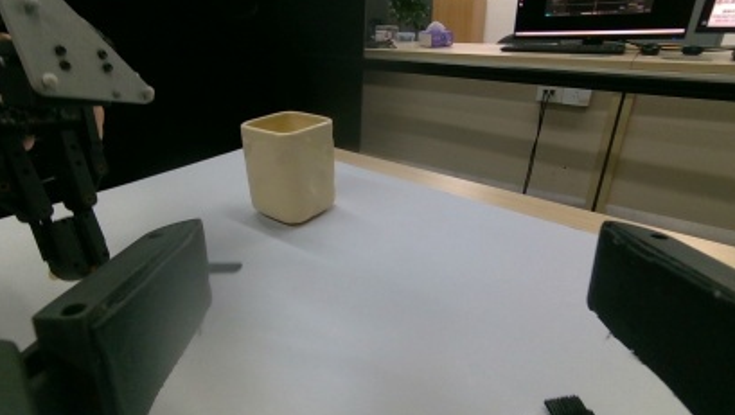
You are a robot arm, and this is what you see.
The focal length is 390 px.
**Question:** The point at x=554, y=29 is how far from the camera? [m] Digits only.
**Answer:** 1.621

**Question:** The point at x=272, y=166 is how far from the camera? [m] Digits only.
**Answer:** 0.414

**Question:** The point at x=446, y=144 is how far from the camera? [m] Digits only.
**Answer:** 1.691

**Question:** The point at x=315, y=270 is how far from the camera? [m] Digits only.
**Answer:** 0.371

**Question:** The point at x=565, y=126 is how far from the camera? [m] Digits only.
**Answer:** 1.396

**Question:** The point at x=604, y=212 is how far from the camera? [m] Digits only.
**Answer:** 1.443

